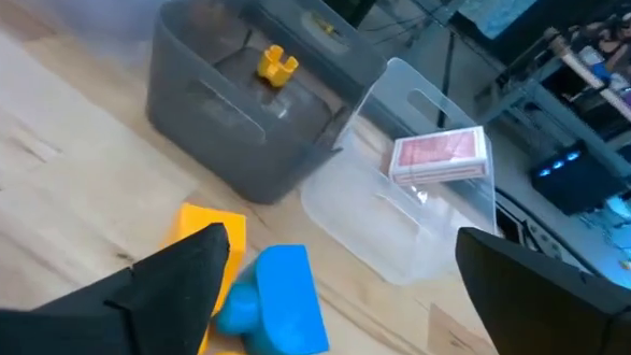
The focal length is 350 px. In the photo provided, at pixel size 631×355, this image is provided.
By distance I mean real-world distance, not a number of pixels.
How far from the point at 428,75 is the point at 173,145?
11.010ft

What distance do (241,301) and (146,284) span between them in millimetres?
129

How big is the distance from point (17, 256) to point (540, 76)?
3.575 m

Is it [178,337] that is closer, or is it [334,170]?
[178,337]

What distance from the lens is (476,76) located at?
163.52 inches

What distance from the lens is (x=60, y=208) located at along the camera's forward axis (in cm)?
18.8

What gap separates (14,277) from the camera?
6.33 inches

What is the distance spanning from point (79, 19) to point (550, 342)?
1.025ft

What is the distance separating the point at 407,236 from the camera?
0.278 metres

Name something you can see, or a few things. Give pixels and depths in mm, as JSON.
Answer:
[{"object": "blue block", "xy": [287, 292], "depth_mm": 200}]

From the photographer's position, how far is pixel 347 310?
10.02 inches

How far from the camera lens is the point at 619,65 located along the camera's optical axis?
9.546 feet

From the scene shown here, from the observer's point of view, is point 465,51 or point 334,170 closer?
point 334,170

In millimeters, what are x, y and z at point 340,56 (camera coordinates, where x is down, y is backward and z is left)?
(-127, -367, -26)

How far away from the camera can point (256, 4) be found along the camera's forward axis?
1.151 feet

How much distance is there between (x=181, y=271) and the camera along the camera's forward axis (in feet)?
0.252

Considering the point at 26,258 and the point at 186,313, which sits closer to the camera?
the point at 186,313

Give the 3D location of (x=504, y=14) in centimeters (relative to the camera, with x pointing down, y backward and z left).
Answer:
(-223.2, -480.9, -259.2)
